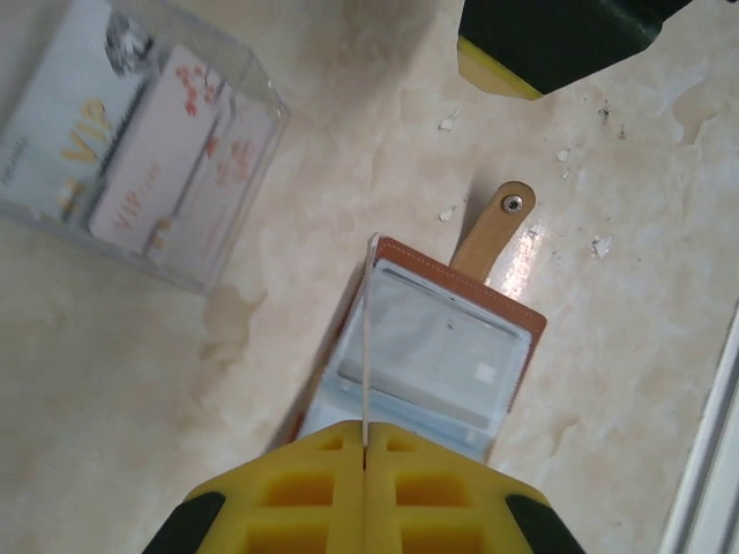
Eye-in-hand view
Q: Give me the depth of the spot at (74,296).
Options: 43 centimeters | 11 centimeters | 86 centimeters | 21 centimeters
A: 21 centimeters
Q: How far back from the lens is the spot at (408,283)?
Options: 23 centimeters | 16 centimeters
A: 23 centimeters
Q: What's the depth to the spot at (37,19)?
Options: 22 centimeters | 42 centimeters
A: 22 centimeters
